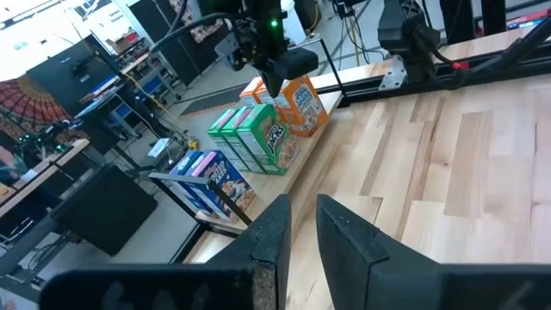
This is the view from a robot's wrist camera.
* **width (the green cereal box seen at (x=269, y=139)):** 0.084 meters
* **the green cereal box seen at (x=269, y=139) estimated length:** 0.129 meters
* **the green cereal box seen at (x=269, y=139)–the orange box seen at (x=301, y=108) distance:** 0.106 meters
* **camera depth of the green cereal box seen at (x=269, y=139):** 0.510 meters
